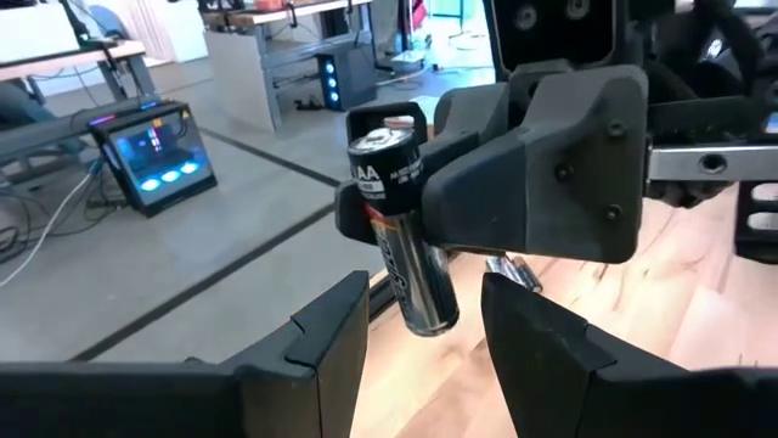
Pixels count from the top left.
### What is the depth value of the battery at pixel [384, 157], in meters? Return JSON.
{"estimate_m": 0.081}

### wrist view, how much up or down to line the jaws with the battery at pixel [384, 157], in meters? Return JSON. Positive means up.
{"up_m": 0.040}

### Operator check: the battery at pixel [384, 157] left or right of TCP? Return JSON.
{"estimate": "left"}

